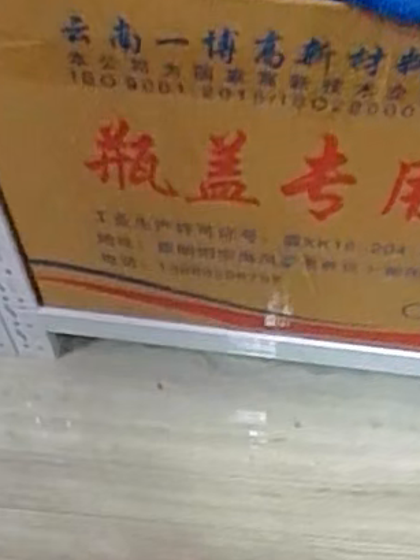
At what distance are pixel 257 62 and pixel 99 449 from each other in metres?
0.591

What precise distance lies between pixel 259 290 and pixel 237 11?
34.0 centimetres

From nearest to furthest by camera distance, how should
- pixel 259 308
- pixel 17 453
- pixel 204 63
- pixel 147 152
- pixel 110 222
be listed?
pixel 204 63 < pixel 147 152 < pixel 110 222 < pixel 259 308 < pixel 17 453

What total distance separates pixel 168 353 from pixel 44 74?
485 millimetres

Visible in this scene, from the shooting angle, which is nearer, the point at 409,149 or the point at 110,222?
the point at 409,149

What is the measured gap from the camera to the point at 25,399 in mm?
1058

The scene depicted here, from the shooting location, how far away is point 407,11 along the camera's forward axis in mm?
551

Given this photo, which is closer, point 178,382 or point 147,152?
point 147,152

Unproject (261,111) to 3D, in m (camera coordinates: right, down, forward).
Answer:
(0.039, -0.125, 0.633)

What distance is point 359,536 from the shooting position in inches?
38.05

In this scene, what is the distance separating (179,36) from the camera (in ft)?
1.905

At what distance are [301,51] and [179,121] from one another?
119 millimetres

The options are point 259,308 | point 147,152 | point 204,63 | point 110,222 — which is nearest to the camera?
point 204,63

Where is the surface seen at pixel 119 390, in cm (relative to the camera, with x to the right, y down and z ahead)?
(-12.1, 14.9, 105.4)

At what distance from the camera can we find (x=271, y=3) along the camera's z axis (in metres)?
0.562

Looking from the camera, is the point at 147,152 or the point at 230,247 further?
the point at 230,247

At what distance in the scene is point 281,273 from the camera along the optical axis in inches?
32.15

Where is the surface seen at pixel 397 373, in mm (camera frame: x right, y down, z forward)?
(238, 119, 1009)

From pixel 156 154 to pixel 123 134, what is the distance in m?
0.032

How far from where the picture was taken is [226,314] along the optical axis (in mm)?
907

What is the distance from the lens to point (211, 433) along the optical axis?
1.020 meters

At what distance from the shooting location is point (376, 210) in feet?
2.329

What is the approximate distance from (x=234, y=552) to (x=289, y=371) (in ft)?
0.828
